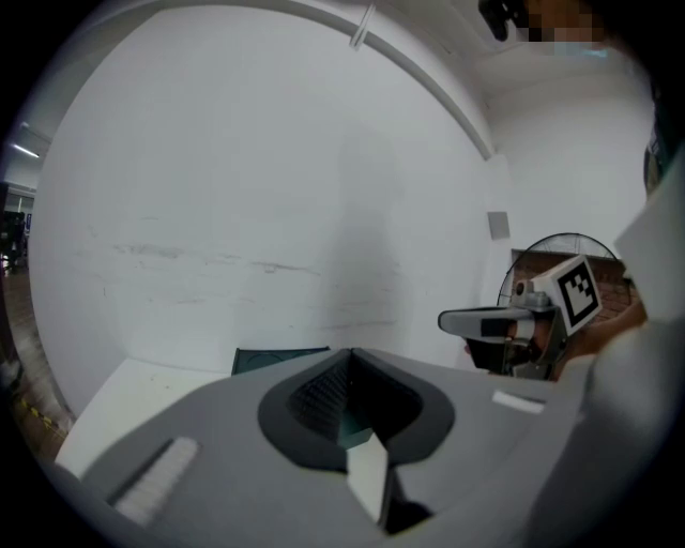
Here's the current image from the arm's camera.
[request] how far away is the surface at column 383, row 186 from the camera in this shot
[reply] 17.6 in
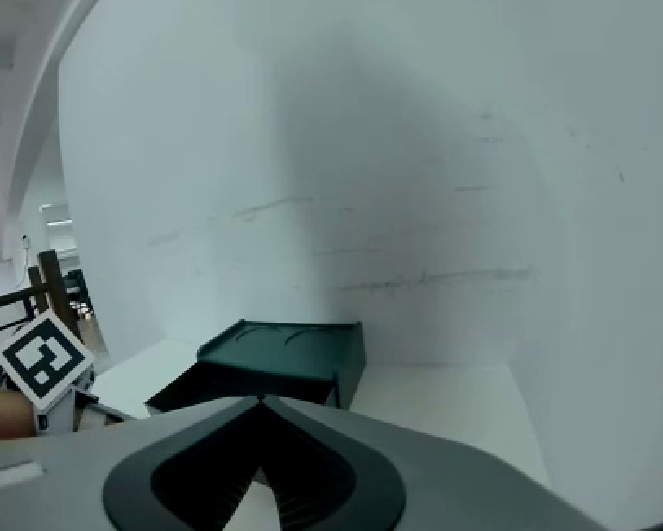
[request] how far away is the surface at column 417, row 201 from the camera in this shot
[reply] 13.3 in
